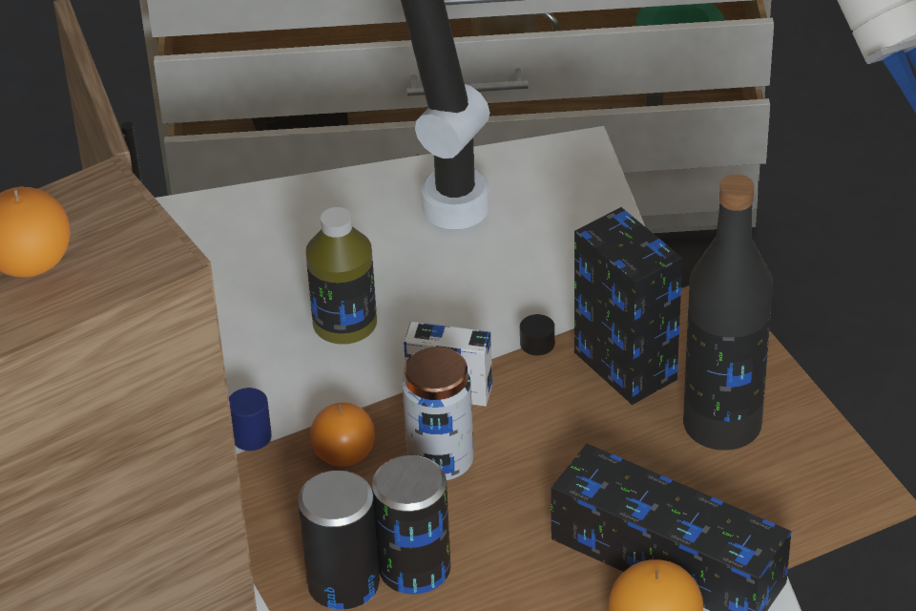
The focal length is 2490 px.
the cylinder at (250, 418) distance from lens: 2.37 m
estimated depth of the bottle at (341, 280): 2.45 m
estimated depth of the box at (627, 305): 2.35 m
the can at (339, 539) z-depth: 2.18 m
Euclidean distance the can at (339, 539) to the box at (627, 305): 0.37 m
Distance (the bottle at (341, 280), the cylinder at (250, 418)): 0.17 m
